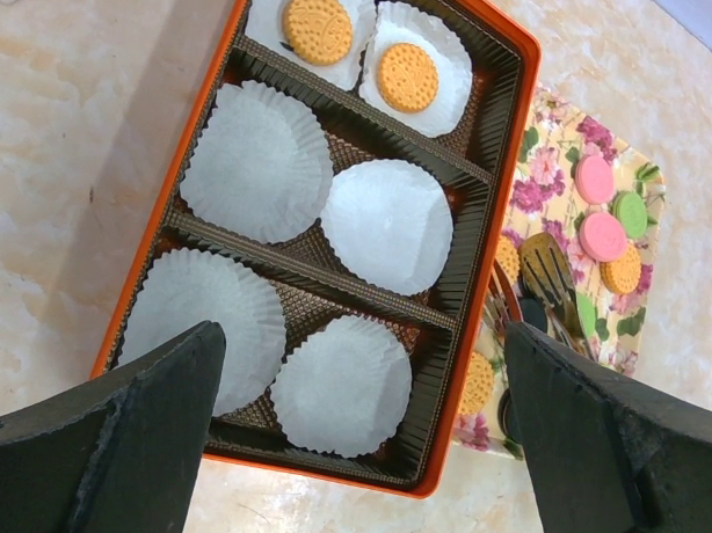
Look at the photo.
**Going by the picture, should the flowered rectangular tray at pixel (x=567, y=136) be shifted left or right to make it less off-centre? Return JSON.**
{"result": "left"}

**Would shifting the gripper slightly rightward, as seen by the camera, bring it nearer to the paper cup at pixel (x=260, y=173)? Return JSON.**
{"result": "no"}

